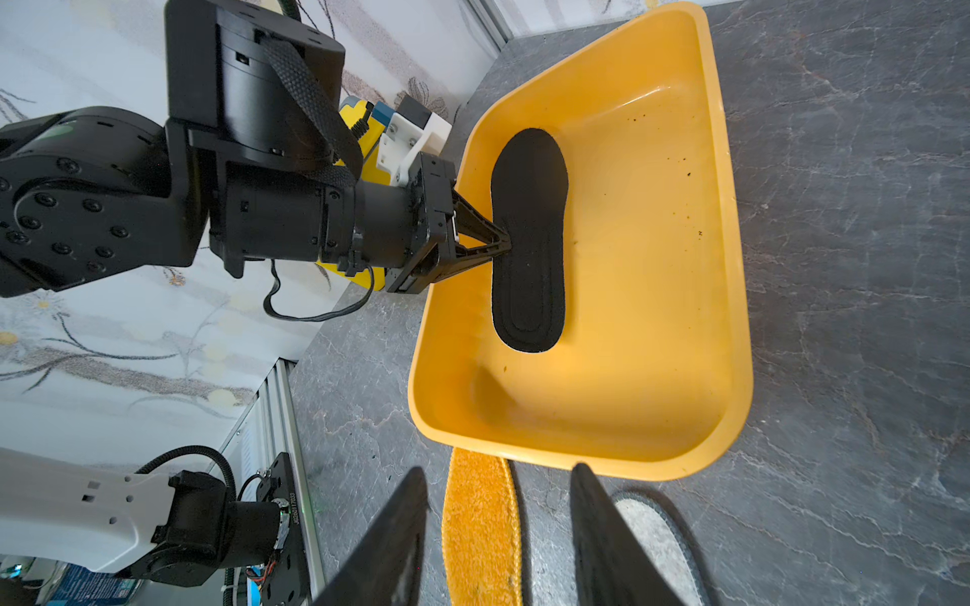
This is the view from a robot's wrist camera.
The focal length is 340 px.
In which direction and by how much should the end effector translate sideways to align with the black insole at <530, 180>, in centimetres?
Best guess: 3.9 centimetres to the right.
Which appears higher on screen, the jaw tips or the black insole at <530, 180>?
In the image, the black insole at <530, 180> appears higher than the jaw tips.
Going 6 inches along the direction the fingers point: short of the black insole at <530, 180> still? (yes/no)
yes
